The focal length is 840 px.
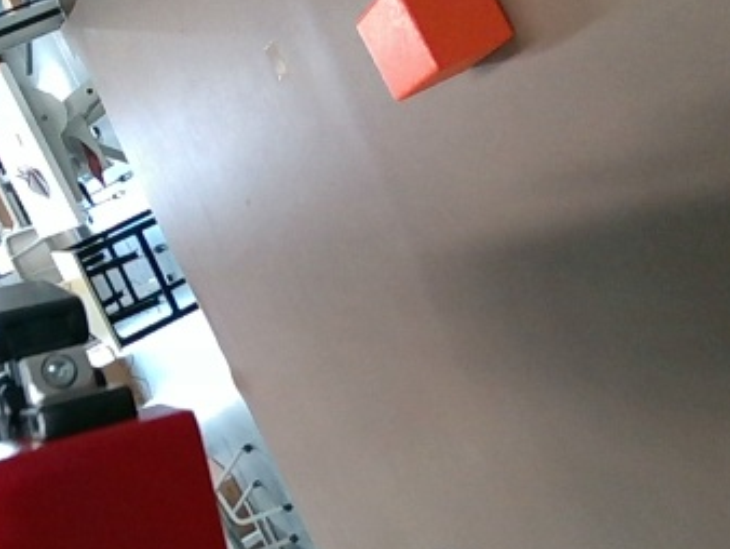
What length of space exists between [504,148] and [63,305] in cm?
29.0

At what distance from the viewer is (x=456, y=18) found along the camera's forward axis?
1.353 feet

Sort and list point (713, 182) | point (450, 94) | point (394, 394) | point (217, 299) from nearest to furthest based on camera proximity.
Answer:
point (713, 182) < point (450, 94) < point (394, 394) < point (217, 299)

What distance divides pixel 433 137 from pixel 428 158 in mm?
19

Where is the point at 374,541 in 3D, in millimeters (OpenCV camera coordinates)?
(10, 336, 1065)

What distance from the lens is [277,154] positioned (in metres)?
0.75

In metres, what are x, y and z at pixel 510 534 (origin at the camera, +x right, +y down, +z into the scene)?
(0.115, 0.210, 0.695)

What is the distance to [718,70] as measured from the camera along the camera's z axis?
0.34 metres

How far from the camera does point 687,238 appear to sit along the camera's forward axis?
1.275 ft

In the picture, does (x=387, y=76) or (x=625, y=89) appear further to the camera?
(x=387, y=76)

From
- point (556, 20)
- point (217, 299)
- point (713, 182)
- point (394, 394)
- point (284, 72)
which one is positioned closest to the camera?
point (713, 182)

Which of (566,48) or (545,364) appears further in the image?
(545,364)

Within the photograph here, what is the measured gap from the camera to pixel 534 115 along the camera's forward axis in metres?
0.44

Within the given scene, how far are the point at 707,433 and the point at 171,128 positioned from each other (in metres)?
0.74

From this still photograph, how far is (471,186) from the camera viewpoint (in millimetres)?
514

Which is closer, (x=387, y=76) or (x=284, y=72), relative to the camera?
(x=387, y=76)

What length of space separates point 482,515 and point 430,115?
37.0 cm

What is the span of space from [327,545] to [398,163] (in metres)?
0.91

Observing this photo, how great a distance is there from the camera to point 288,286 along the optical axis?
892 mm

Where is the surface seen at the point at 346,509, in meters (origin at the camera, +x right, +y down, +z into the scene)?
(-0.027, 0.309, 1.109)

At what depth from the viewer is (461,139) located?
0.50 metres

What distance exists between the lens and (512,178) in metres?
0.47

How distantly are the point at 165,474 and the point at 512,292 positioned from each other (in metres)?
0.36
